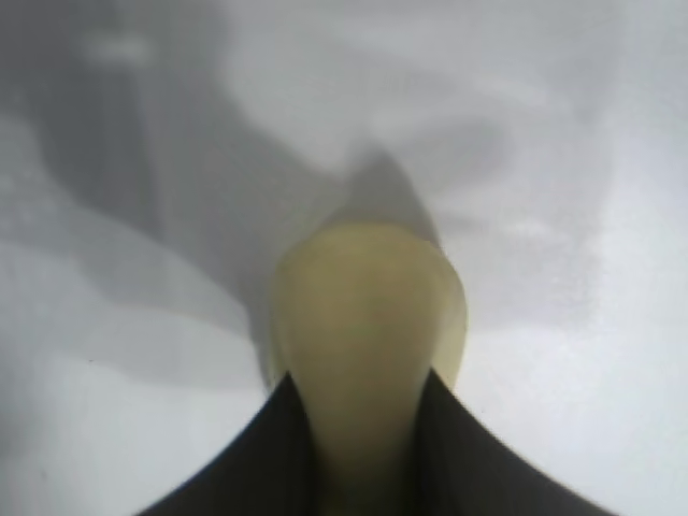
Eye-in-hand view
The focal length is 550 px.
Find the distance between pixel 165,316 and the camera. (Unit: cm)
13.4cm
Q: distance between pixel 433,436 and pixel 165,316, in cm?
7.8cm
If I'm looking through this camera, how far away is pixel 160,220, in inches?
4.9in
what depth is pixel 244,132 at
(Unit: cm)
11.8cm
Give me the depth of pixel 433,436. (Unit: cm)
8.2cm
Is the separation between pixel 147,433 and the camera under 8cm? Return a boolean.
false
